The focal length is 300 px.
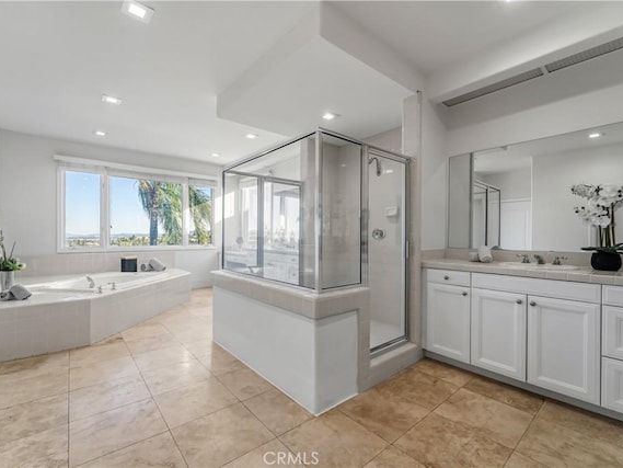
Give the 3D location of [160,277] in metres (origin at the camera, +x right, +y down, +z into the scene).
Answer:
(-2.16, 0.63, 4.25)

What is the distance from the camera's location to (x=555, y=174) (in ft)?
7.78

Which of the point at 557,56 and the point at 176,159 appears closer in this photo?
the point at 557,56

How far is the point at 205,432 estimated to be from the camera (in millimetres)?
1655

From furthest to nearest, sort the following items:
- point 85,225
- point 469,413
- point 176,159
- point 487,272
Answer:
point 176,159
point 85,225
point 487,272
point 469,413

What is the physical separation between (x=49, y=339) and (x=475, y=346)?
3694mm

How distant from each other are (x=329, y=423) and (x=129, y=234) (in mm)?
4802

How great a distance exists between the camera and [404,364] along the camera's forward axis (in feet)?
8.08

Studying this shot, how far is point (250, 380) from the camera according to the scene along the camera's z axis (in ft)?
7.36

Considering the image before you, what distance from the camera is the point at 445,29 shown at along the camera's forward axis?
2.08 m

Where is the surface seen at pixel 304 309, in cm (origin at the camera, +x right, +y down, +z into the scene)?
(-4, 48, 188)

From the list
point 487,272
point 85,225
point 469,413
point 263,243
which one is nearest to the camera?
point 469,413

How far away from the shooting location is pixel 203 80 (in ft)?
9.01

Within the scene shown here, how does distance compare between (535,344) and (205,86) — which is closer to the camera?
(535,344)

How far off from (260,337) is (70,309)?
1.95 metres

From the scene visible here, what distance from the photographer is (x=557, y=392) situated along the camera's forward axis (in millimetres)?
1949

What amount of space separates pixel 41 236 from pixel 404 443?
209 inches

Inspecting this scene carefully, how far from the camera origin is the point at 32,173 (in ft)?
13.9

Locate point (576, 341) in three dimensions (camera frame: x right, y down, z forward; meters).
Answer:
(1.66, 0.67, 1.87)

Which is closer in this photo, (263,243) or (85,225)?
(263,243)

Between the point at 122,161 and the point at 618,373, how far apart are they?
6.25m

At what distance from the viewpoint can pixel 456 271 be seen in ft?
7.96

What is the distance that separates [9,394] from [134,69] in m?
2.62
